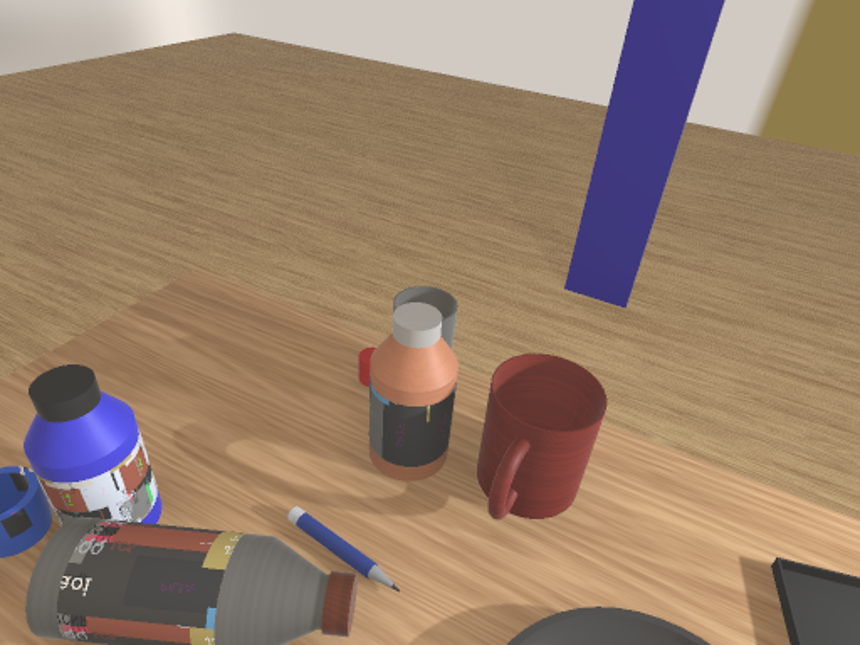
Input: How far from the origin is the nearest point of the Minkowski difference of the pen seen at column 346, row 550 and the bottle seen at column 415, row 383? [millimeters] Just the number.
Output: 58
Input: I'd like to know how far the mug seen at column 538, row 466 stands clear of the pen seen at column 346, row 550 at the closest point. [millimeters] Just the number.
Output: 67
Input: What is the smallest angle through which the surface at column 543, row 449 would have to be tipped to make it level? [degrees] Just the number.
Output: 90
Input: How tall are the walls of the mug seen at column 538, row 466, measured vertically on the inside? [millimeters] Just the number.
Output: 77
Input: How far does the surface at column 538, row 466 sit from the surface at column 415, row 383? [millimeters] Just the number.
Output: 90
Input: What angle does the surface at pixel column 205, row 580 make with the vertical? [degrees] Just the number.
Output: 69
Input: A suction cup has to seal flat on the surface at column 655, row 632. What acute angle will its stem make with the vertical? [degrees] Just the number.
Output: 42
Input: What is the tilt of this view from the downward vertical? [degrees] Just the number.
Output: 54
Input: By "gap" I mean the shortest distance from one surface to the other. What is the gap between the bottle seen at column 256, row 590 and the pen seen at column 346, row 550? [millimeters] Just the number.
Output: 22
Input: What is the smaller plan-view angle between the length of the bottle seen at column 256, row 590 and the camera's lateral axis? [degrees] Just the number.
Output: 4
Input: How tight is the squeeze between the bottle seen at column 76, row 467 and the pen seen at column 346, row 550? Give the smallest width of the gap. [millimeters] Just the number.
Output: 80
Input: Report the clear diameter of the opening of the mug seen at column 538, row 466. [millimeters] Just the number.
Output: 70
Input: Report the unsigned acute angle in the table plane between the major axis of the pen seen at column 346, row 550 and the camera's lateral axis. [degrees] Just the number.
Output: 35
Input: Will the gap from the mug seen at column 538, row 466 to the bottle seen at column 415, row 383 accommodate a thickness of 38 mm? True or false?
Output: False.
